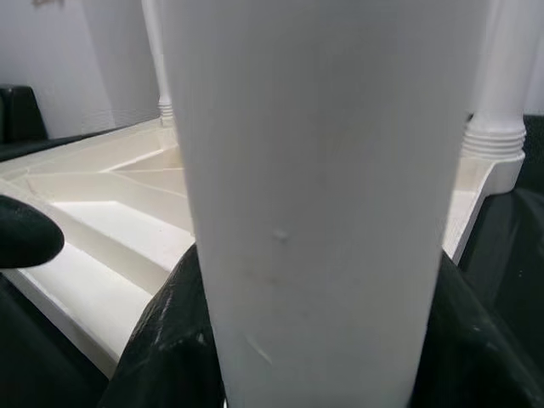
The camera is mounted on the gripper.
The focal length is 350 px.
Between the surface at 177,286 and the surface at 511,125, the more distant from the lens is the surface at 511,125.
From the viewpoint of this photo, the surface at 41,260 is 10.6 cm away.
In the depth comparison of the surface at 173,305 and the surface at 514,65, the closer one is the surface at 173,305.
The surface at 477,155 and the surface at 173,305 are 29.7 cm apart.
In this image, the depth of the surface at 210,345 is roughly 5.8 cm.
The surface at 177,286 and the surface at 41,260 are 6.9 cm apart.
